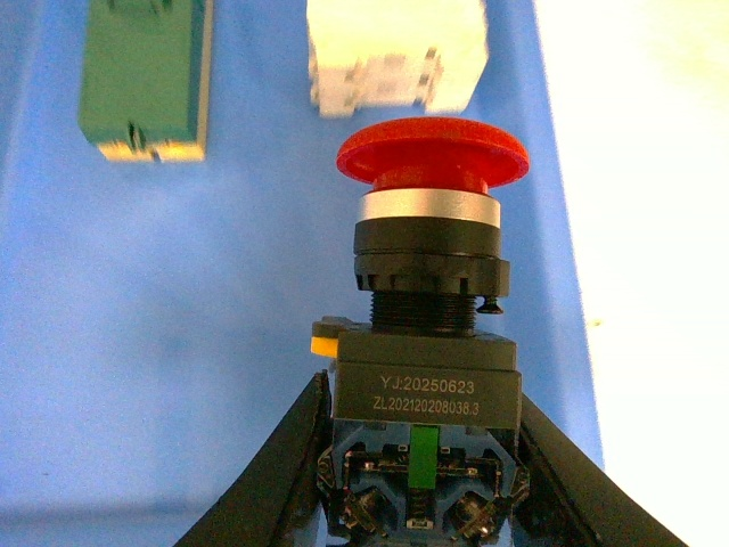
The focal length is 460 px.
Hey, which is nearer the camera, the button at <428, 263> or the green block at <146, 74>? Tell me briefly. The closer one is the button.
Say the depth of the spot at <666, 255>. Tell me briefly. Close to 22.1 cm.
I'd like the distance from the camera to the spot at <332, 472>. Tell me briefly. About 7.9 cm from the camera.
Is the spot at <142, 482> further away from the camera than the spot at <276, 243>? no
